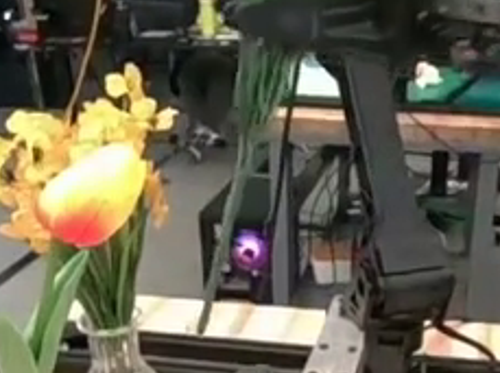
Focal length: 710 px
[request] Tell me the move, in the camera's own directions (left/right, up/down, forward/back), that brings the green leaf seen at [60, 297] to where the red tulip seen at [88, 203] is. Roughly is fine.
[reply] Right: 3 centimeters / up: 4 centimeters / back: 4 centimeters
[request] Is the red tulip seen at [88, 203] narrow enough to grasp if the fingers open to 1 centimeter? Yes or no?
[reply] No
